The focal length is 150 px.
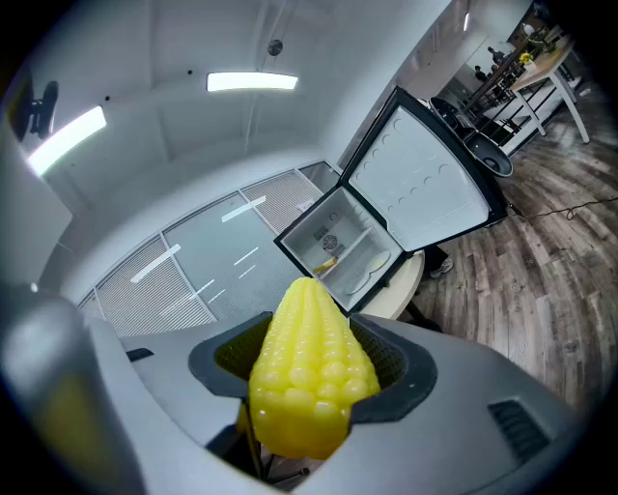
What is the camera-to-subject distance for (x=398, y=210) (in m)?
0.491

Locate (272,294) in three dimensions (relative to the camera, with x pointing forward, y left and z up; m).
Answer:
(1.446, 0.391, -0.536)

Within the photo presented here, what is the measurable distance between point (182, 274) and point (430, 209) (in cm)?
191.7

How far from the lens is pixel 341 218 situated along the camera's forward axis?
0.828m

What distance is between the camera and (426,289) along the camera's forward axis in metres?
1.160

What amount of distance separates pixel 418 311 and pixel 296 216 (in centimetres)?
176.8

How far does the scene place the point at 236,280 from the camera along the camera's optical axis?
1376 millimetres

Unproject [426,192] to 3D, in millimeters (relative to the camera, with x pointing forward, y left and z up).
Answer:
(372, -362, 156)

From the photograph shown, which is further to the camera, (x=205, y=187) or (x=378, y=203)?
(x=205, y=187)

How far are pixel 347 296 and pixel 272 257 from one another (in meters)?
1.143

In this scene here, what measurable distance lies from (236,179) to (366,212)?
2034mm

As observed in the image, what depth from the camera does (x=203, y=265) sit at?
131.6 cm

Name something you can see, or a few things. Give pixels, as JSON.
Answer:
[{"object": "corn", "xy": [312, 372]}, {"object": "mini fridge", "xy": [340, 249]}]

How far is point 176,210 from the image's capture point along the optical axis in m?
1.415

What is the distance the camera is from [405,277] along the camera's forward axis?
1.700 feet

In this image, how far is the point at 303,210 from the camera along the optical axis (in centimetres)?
212.3

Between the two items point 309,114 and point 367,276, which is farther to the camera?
point 309,114

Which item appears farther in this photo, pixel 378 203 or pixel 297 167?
pixel 297 167
